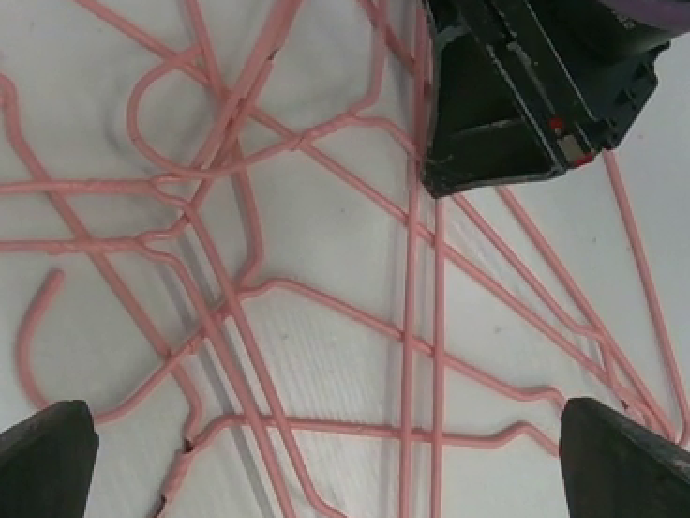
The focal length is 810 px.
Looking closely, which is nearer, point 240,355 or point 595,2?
point 595,2

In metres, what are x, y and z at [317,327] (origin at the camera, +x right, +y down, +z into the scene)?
(-0.012, 0.029, 0.344)

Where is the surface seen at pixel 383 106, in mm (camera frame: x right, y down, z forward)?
(17, -67, 365)

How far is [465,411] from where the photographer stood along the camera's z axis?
363mm

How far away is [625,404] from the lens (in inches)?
15.58

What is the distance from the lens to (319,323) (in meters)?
0.344

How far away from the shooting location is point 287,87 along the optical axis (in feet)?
1.149

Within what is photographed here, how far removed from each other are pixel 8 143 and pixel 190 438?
0.437 ft

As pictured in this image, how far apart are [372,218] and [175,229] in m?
0.086

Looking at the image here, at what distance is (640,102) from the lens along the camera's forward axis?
285 mm

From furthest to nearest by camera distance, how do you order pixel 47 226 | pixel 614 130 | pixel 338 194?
pixel 338 194
pixel 47 226
pixel 614 130

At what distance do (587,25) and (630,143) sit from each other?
0.567 feet

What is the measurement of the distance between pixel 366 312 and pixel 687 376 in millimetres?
178

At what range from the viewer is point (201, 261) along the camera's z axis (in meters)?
0.330

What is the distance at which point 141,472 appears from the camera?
312mm

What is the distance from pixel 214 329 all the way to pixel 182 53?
0.370 ft

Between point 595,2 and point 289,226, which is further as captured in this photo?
point 289,226

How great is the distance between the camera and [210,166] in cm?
33.4

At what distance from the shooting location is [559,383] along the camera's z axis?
0.383 metres

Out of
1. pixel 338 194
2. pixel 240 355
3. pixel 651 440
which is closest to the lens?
pixel 651 440

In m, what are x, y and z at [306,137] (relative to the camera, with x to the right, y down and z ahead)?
(-0.017, -0.051, 0.349)

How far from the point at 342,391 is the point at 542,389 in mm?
100

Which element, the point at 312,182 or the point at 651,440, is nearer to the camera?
the point at 651,440
